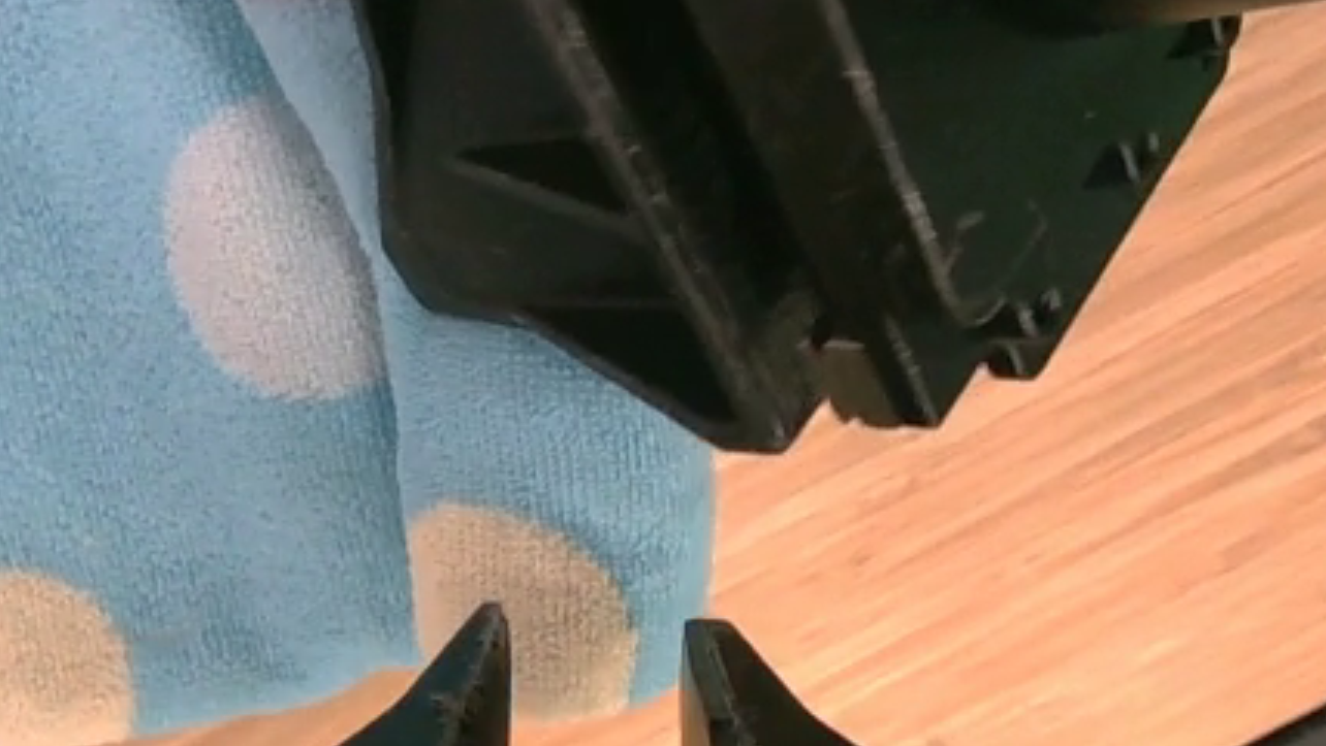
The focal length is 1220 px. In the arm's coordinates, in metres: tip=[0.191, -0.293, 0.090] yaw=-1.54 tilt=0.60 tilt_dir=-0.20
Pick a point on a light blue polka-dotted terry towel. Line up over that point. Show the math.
Light blue polka-dotted terry towel: pixel (75, 431)
Where the gripper would land: (566, 545)
Gap right in the picture ≈ -0.075 m
Gap up in the picture ≈ 0.016 m
Picture right, in the arm's axes = (cos(yaw), sin(yaw)) = (cos(-1.54), sin(-1.54)) = (0.031, -1.000)
Picture up, in the arm's axes = (-sin(yaw), cos(yaw)) = (1.000, 0.031)
Move = gap right × picture right + gap up × picture up = -0.075 × (0.031, -1.000) + 0.016 × (1.000, 0.031) = (0.014, 0.075) m
New position = tip + move = (0.191, -0.293) + (0.014, 0.075) = (0.205, -0.218) m
Length of the move = √(0.014² + 0.075²) = 0.076 m
Lined up already (within 0.02 m)? 0.076 ≥ 0.02, so no
